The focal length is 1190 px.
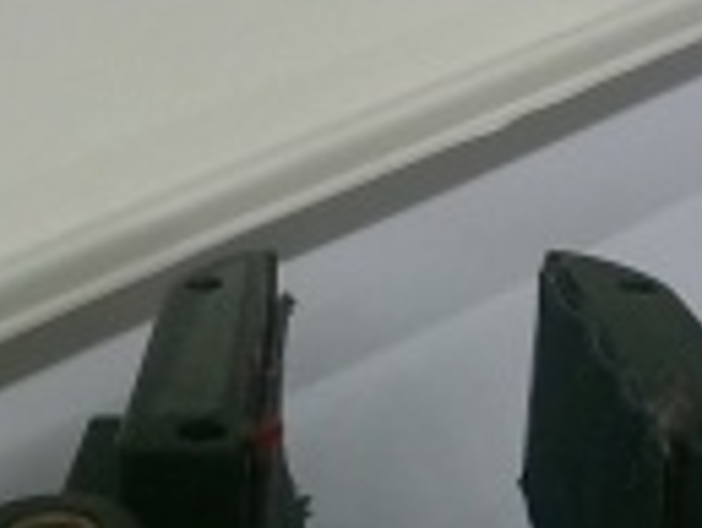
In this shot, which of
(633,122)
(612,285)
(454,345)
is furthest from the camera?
(633,122)

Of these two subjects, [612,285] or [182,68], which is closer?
[612,285]

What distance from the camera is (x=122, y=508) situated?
73mm

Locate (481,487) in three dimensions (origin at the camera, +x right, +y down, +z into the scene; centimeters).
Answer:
(1.5, 2.7, 14.1)

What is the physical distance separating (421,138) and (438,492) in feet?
0.175

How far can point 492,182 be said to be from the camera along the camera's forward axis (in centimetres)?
16.9

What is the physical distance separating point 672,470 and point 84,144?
0.355 ft

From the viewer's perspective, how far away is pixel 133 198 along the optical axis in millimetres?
157

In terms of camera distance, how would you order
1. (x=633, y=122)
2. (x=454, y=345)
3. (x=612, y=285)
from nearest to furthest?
1. (x=612, y=285)
2. (x=454, y=345)
3. (x=633, y=122)

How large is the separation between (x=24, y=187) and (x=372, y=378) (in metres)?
0.053

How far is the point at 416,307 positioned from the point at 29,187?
0.054 metres

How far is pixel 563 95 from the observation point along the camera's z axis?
0.574ft

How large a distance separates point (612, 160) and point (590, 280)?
7.8 cm

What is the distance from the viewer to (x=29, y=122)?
0.164 m

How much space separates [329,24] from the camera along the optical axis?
0.597 feet

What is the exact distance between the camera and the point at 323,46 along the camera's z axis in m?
0.179

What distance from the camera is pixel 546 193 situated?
16.9 cm

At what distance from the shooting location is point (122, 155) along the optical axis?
16.3 centimetres

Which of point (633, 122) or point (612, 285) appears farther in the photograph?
point (633, 122)

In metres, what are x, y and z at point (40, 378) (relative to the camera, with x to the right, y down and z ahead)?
(-0.038, 0.014, 0.144)

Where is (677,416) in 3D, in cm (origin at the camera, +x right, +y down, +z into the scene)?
(2.2, 1.0, 7.9)
